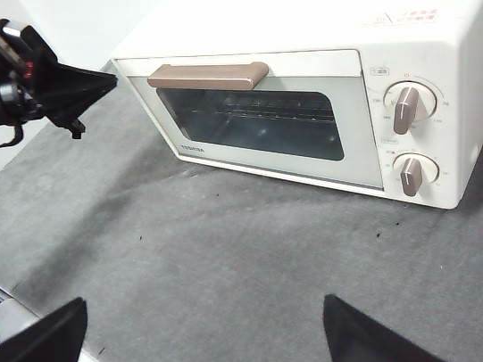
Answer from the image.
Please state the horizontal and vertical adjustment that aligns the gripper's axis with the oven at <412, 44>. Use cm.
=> right by 13.7, up by 8.0
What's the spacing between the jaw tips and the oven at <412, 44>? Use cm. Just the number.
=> 24.5
